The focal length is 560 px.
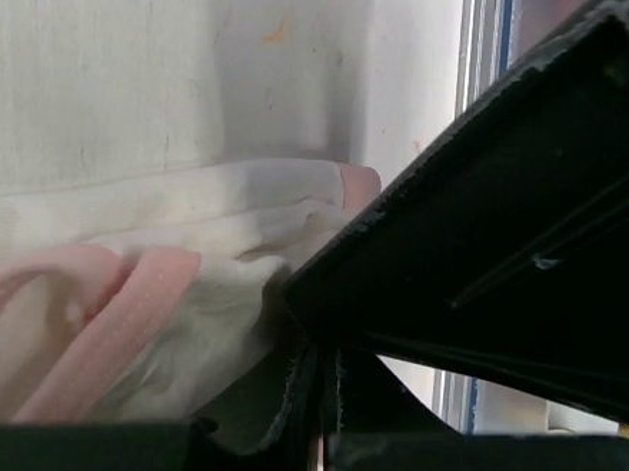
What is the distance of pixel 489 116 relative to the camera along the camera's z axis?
0.079m

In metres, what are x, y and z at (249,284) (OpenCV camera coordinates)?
(-0.014, 0.011, 0.124)

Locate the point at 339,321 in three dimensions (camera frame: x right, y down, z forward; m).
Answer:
(0.005, 0.017, 0.110)

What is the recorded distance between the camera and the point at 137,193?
9.8cm

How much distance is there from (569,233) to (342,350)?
49mm

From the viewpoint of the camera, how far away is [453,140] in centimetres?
8.4

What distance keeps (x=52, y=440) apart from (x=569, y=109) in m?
0.070

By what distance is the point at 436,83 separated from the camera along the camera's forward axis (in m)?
0.226

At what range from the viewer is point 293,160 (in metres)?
0.136

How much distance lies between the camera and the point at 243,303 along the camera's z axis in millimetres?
125

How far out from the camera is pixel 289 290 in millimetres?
115

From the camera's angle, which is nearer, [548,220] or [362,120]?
[548,220]

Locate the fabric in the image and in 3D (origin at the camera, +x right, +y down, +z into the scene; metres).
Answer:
(109,289), at (-0.032, 0.008, 0.091)

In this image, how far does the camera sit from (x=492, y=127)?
80 mm

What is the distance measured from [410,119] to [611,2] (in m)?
0.144

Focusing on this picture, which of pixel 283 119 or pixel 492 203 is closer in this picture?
pixel 492 203

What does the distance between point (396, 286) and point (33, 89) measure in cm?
6.5
